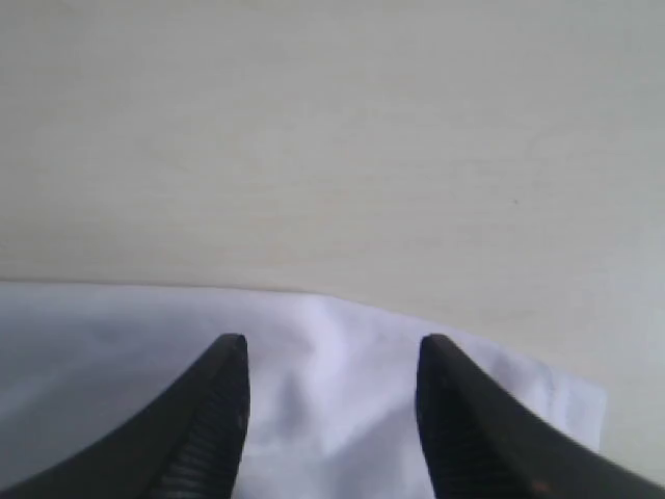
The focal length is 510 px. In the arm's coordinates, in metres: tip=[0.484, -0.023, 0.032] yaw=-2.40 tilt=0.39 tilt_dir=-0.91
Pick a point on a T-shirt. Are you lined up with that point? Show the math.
T-shirt: at (333, 406)
Where the gripper would land: (320, 328)
Error right in the picture ≈ 0.005 m
Error up in the picture ≈ -0.026 m
Picture right, in the arm's axes = (cos(yaw), sin(yaw)) = (cos(-2.40), sin(-2.40)) = (-0.737, -0.675)
Picture up, in the arm's axes = (-sin(yaw), cos(yaw)) = (0.675, -0.737)
Move = error right · picture right + error up · picture up = 0.005 · (-0.737, -0.675) + (-0.026) · (0.675, -0.737) = (-0.021, 0.016) m
Target = tip + move = (0.484, -0.023) + (-0.021, 0.016) = (0.463, -0.007) m
Distance to move = √((-0.021)² + 0.016²) = 0.026 m
Lined up (within 0.02 m)? 0.026 ≥ 0.02, so no
